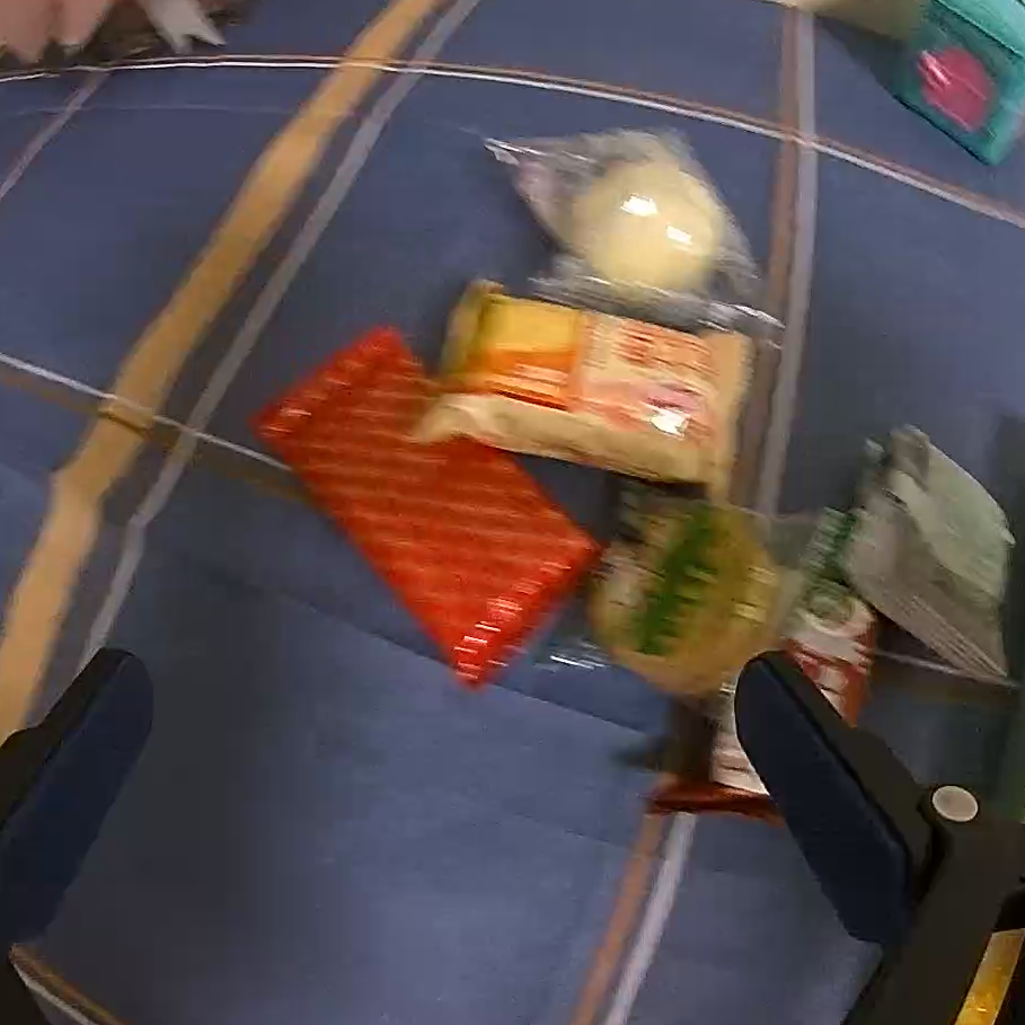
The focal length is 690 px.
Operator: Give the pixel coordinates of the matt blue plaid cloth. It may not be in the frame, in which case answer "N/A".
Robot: x=330, y=868
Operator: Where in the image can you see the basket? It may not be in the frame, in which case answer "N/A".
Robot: N/A
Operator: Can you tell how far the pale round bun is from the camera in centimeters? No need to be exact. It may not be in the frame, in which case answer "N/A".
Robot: 21 centimeters.
